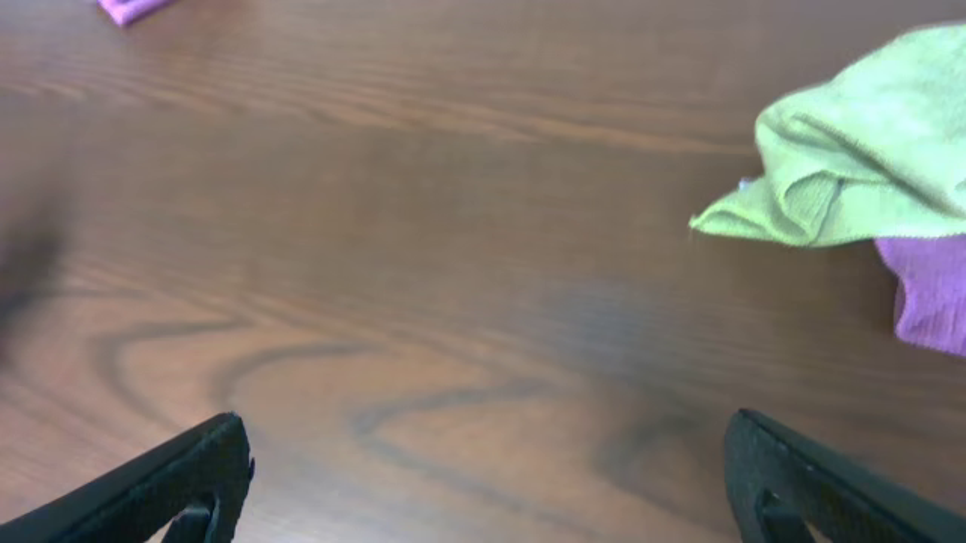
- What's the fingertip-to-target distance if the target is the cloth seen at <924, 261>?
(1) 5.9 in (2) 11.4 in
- (2)
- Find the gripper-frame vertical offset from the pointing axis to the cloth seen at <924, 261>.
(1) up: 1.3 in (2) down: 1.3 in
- (2)
